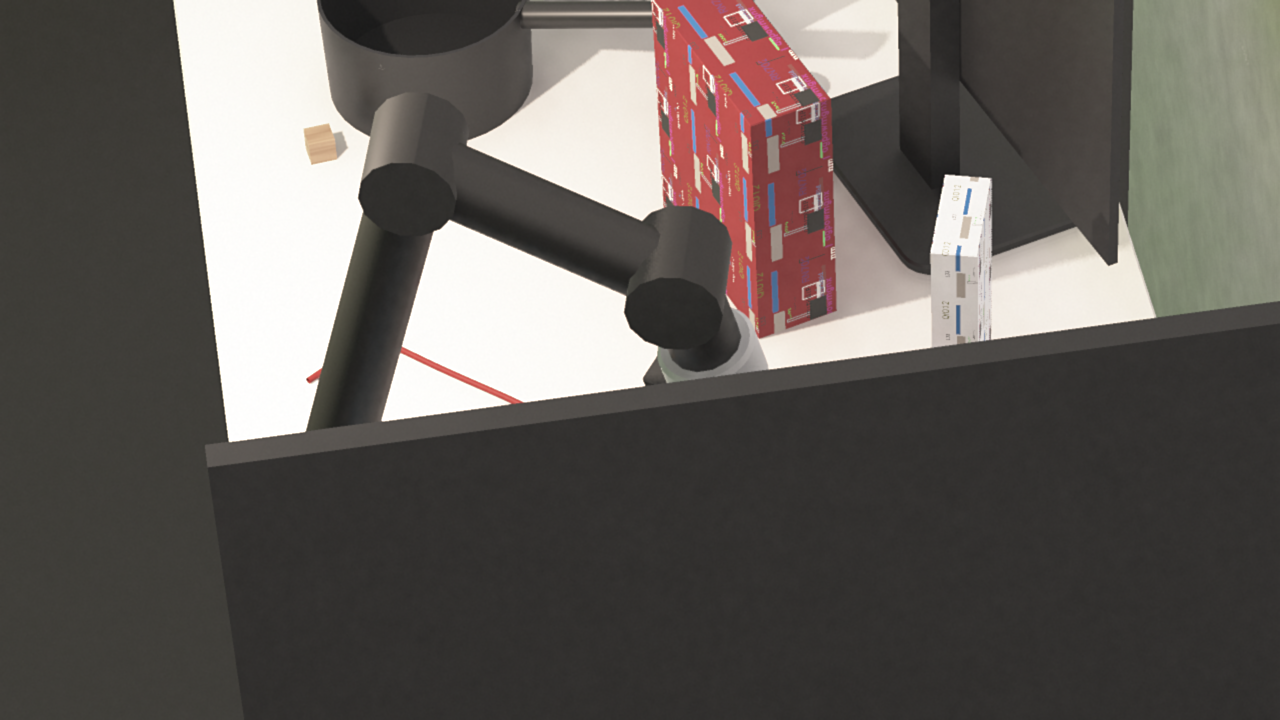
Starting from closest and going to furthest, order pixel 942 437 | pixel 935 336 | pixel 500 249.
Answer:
1. pixel 942 437
2. pixel 935 336
3. pixel 500 249

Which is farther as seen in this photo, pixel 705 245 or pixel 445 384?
pixel 445 384

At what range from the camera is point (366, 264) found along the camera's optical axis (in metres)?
3.431

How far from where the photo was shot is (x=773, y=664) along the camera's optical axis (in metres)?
3.361

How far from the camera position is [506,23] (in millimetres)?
4085

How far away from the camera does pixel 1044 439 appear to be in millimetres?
3257

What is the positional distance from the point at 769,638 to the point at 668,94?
72.0 cm

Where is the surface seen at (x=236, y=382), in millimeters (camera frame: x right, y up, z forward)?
(-307, -17, 3938)

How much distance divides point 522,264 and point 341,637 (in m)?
0.782

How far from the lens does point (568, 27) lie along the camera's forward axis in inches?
161.10

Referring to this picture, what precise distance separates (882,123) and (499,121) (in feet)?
1.004

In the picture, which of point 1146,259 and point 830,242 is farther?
point 1146,259

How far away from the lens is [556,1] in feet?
13.443

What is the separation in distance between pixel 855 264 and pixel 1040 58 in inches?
10.62

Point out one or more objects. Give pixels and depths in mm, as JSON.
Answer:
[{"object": "cube", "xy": [320, 144], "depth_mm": 4106}, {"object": "monitor", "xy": [993, 120], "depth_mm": 3948}]

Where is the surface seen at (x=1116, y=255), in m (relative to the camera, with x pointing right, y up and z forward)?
(0.352, 0.077, 3.823)

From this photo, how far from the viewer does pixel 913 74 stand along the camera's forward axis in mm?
4000

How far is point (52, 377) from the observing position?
526.5cm
